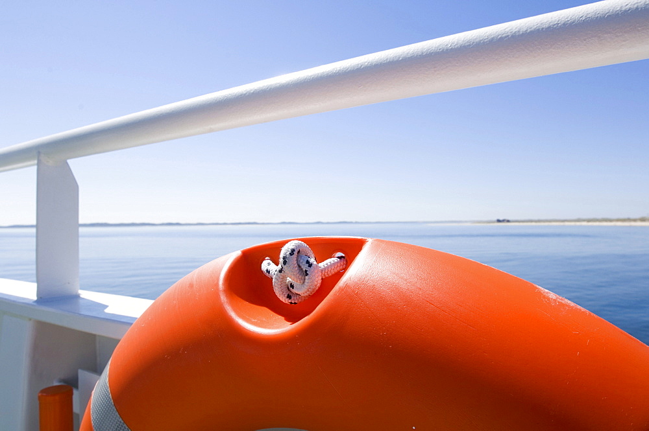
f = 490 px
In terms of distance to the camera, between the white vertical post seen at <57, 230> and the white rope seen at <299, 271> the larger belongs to the white vertical post.
